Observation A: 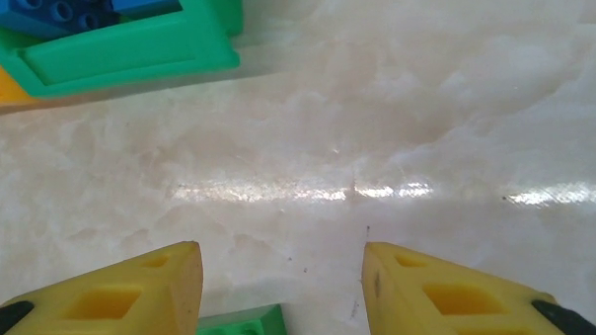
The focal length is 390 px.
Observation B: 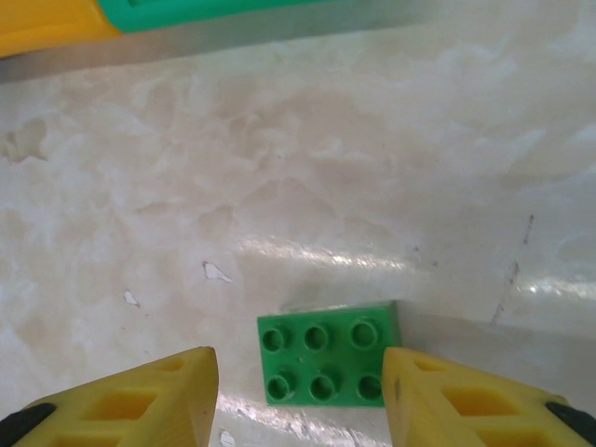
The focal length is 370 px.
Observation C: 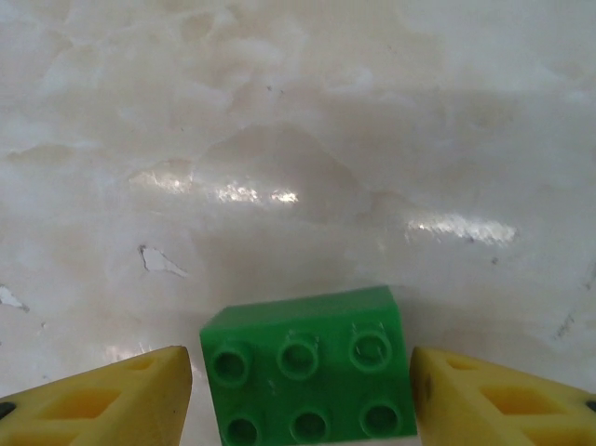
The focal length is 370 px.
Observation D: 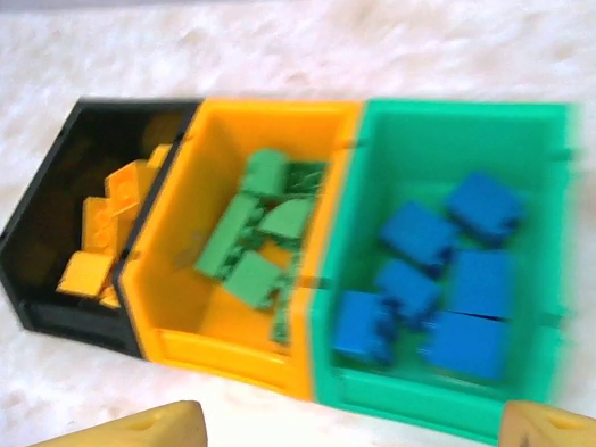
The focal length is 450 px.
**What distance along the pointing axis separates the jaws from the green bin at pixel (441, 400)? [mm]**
105 mm

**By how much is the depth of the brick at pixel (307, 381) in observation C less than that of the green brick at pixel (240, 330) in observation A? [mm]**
70 mm

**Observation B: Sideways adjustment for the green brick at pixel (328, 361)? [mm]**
right: 9 mm

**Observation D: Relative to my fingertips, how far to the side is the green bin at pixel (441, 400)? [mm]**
right: 47 mm

